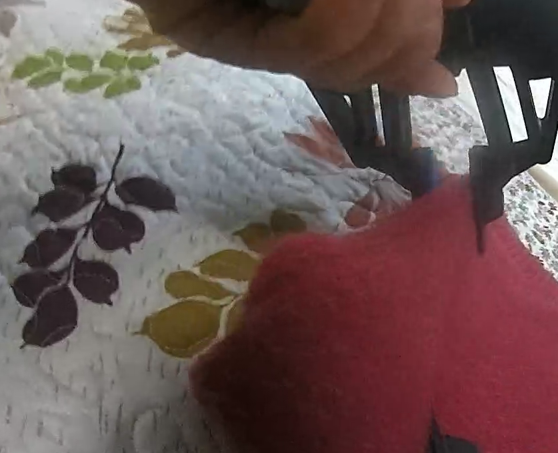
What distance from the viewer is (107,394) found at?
11.3cm

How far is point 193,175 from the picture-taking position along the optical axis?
194mm

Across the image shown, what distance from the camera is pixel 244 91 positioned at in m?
0.264

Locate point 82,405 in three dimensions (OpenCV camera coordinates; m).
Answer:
(-0.063, 0.050, 0.107)

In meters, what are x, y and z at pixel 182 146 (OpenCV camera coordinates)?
(-0.050, -0.041, 0.205)

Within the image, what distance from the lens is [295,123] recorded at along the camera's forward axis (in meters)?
0.259

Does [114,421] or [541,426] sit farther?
[541,426]

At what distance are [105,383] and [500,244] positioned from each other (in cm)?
25.6

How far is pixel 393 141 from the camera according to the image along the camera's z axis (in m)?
0.196

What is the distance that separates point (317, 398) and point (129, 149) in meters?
0.155

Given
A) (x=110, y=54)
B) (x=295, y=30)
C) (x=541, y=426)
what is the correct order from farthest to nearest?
(x=110, y=54) → (x=541, y=426) → (x=295, y=30)

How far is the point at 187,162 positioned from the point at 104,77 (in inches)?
3.54

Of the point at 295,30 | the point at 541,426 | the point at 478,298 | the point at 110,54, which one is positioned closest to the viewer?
the point at 295,30

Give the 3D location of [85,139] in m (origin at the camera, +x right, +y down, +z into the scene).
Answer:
(-0.097, -0.046, 0.185)

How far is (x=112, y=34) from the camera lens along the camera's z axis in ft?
0.855

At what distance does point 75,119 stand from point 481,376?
23.7 cm

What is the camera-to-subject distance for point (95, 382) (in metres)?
0.114

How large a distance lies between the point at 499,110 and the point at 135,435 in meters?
0.191

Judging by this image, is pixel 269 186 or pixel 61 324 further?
pixel 269 186

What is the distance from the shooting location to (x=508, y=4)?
4.77 inches

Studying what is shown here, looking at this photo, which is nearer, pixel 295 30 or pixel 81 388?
pixel 295 30

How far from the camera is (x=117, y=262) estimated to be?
14.8cm

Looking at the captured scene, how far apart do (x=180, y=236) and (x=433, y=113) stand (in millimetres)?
317
